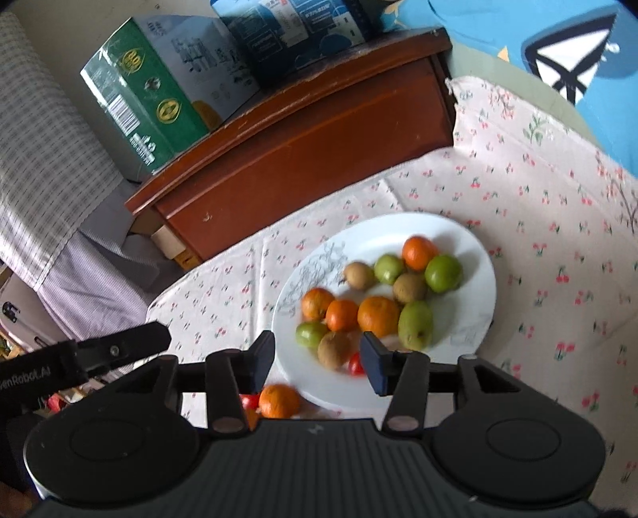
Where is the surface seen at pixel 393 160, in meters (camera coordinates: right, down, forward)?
(0.109, -0.148, 0.381)

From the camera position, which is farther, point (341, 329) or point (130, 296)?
point (130, 296)

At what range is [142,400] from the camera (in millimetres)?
59

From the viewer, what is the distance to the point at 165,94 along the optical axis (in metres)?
0.281

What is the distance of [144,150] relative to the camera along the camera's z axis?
32.9cm

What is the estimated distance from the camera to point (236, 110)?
397 mm

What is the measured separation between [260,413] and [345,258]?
0.582ft

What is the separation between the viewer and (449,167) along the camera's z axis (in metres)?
0.336

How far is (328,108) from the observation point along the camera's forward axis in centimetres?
32.6

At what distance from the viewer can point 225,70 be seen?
0.400 metres

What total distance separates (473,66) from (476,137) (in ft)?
0.312

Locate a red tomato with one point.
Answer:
[355,365]

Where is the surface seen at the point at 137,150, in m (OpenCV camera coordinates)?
(-0.240, -0.160, 0.328)

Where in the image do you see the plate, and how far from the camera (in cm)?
(471,239), 23.7 cm

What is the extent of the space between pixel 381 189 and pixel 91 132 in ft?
2.508

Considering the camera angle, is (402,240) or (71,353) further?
(402,240)

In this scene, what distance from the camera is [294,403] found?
0.714 ft

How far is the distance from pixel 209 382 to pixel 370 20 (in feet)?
1.980

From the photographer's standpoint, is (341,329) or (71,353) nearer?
(71,353)
